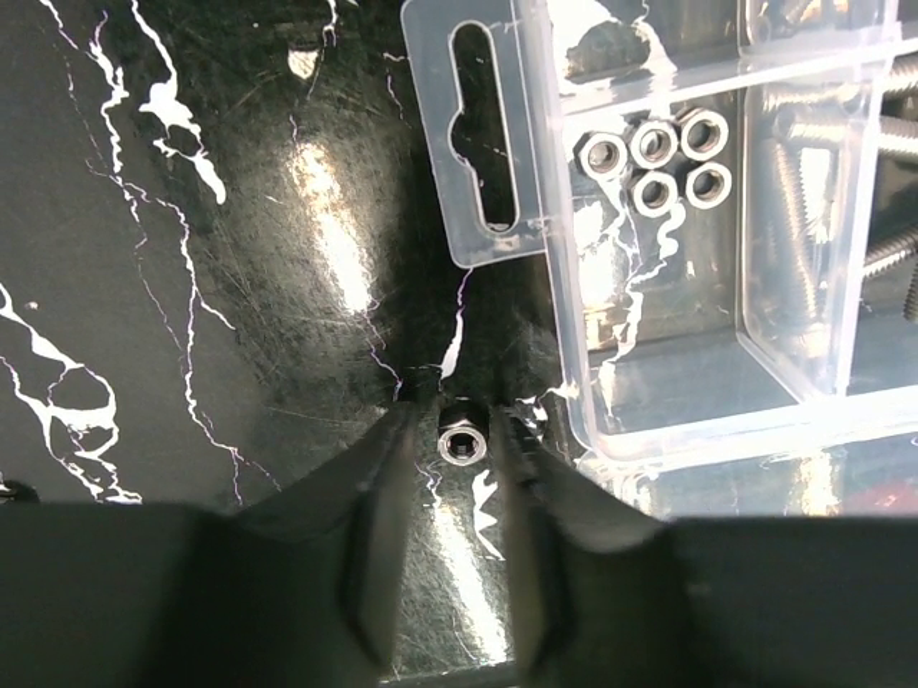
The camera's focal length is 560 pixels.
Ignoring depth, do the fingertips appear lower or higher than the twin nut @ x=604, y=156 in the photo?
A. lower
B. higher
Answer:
A
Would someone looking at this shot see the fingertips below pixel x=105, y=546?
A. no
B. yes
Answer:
A
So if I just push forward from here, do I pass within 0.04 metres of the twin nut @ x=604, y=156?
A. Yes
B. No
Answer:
B
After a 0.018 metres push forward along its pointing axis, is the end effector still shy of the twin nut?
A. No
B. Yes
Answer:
B
